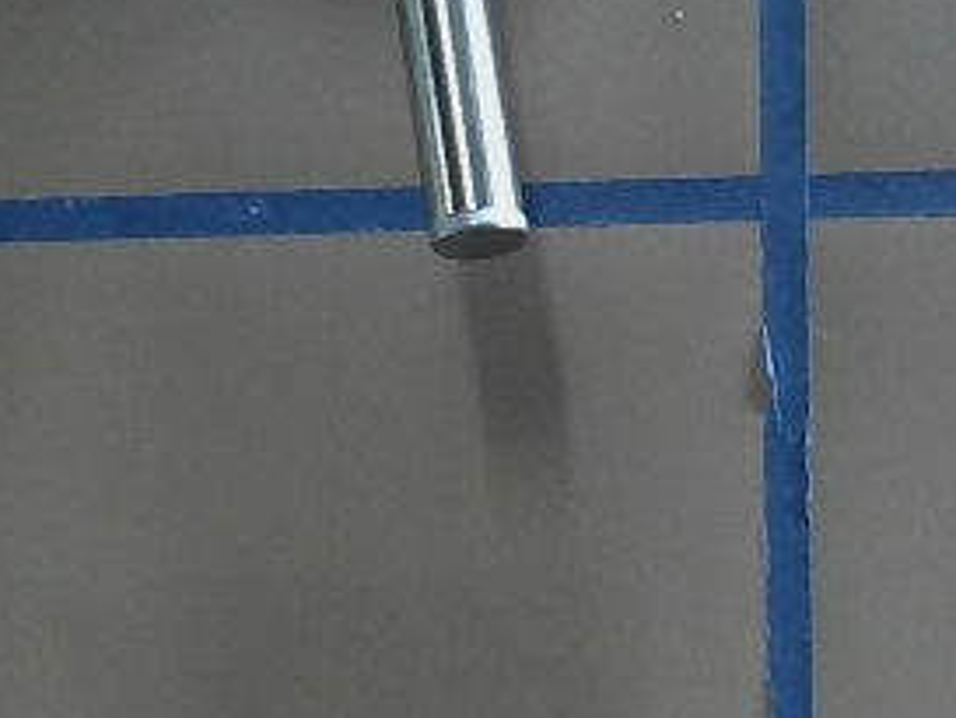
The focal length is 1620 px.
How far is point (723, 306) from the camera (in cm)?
35.6
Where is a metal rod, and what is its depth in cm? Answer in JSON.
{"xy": [470, 183], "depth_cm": 30.4}
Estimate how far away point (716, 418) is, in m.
0.36
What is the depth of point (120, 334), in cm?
36.5
